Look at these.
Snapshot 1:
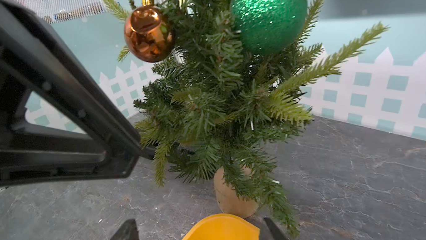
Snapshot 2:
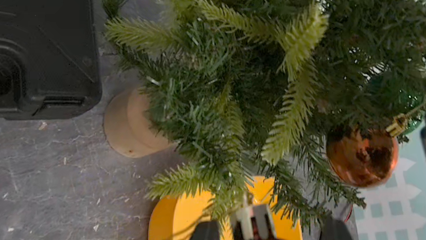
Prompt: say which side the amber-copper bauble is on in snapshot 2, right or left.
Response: right

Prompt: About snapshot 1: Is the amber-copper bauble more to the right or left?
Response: left

